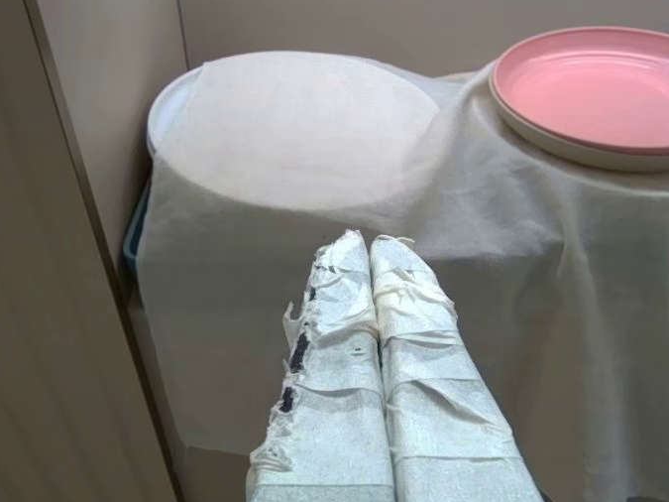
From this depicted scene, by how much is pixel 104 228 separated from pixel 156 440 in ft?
0.73

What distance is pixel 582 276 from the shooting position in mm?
470

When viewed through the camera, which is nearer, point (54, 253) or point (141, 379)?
point (54, 253)

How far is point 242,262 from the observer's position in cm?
46.0

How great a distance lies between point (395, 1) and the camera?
27.56 inches

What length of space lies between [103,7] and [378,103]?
0.773 feet

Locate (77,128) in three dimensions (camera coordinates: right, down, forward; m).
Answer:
(-0.155, -0.073, 0.390)

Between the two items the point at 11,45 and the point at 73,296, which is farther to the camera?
the point at 73,296

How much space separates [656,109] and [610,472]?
0.977 feet

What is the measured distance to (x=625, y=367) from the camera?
502 mm

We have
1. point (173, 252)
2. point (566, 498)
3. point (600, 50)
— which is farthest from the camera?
point (600, 50)

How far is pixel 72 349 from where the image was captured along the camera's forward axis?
0.48m

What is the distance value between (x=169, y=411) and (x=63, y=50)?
1.014 feet

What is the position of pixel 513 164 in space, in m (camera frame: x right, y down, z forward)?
(0.135, -0.065, 0.503)

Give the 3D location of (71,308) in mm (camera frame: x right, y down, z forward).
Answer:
(-189, 41, 456)

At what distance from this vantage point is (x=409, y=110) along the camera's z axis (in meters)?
0.57

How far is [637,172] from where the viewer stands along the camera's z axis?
485 millimetres

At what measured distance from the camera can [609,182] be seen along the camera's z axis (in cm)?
47.7

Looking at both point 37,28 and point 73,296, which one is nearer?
point 37,28

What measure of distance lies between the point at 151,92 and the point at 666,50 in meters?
0.45

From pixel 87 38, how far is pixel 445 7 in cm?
41.6

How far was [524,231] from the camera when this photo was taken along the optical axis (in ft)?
1.56

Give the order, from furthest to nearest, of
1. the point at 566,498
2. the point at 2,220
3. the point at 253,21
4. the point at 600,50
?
the point at 253,21
the point at 600,50
the point at 566,498
the point at 2,220
